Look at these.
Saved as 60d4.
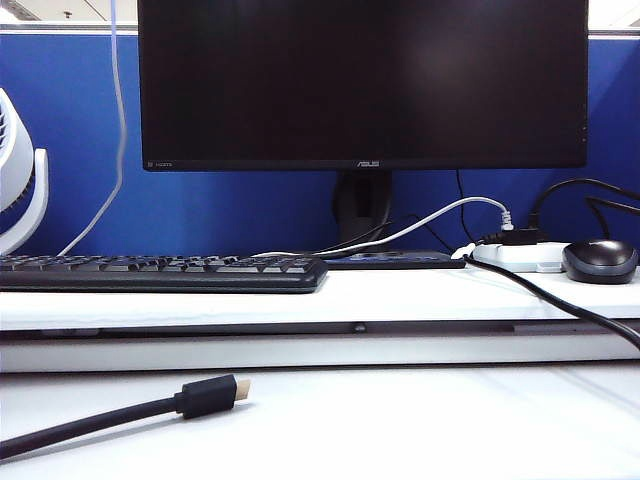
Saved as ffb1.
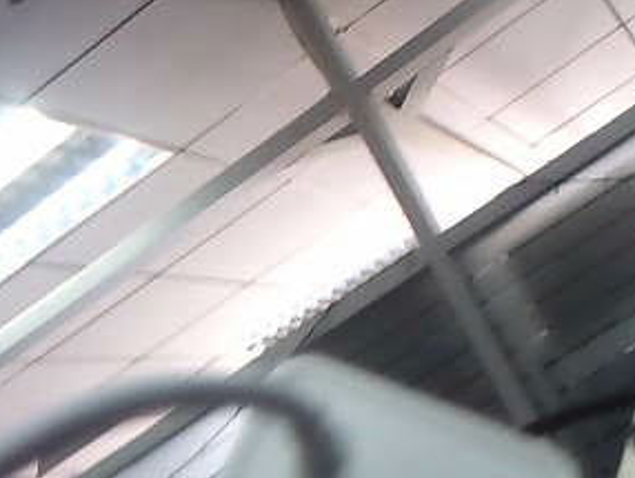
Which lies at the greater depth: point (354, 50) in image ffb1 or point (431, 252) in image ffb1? point (354, 50) in image ffb1
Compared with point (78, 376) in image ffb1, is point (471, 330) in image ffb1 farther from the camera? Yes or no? no
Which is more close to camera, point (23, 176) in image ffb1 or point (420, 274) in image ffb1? point (420, 274) in image ffb1
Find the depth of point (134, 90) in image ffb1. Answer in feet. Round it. about 8 feet
